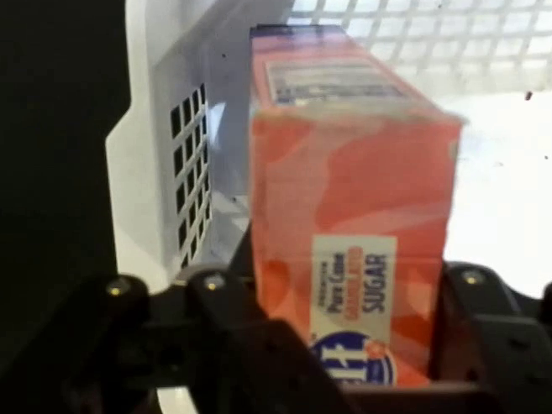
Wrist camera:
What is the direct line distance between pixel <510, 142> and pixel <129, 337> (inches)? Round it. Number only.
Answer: 10
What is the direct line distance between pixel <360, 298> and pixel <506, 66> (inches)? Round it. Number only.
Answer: 8
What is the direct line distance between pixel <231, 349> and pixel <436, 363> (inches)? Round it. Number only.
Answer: 2
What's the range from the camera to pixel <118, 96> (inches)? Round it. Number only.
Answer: 12
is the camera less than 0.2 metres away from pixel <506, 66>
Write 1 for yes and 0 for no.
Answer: 0
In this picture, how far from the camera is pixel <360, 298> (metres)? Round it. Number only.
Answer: 0.13
